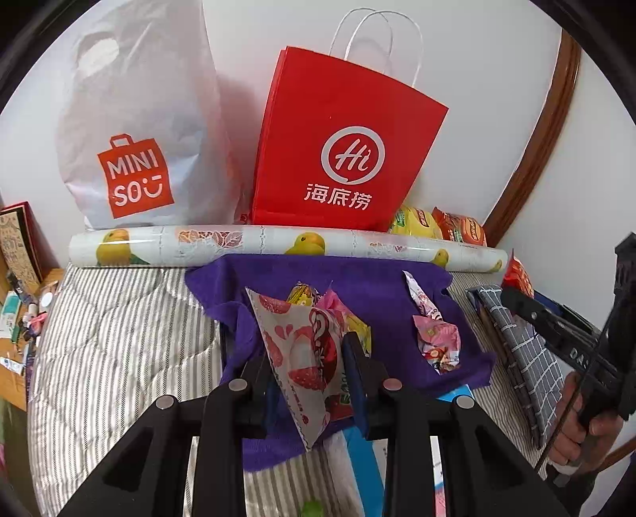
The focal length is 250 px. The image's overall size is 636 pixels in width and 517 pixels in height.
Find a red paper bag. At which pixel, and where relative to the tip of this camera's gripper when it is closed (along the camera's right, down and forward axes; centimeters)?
(342, 143), offset (3.5, -19.7, 13.5)

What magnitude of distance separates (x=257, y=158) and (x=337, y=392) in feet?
0.964

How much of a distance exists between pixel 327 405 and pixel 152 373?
0.194 metres

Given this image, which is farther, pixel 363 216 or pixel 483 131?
pixel 483 131

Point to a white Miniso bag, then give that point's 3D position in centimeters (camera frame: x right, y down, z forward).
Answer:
(135,131), at (-17.8, -14.5, 16.2)

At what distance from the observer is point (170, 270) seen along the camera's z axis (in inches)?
11.01

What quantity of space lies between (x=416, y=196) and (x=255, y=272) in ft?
1.379

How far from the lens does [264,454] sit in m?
0.153

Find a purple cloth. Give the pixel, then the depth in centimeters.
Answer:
[357, 278], 33.9 centimeters

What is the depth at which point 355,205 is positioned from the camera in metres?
0.344

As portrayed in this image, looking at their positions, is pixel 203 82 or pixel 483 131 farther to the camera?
pixel 483 131

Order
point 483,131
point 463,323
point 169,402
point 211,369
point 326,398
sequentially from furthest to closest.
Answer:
point 483,131, point 463,323, point 211,369, point 326,398, point 169,402

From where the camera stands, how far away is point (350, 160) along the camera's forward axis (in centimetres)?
28.5

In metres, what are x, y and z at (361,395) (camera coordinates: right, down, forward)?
(0.016, 0.040, 0.074)

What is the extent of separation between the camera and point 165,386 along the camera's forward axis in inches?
7.43

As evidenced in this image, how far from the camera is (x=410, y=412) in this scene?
6.1cm

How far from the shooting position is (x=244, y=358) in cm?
20.9

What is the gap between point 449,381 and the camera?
0.804 ft

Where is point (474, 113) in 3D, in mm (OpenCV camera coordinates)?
(352, -358, 358)

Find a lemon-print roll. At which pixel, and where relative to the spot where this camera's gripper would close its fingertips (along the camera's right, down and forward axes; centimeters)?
[278,242], offset (-4.3, -7.5, 16.1)

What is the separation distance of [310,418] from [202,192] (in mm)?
264
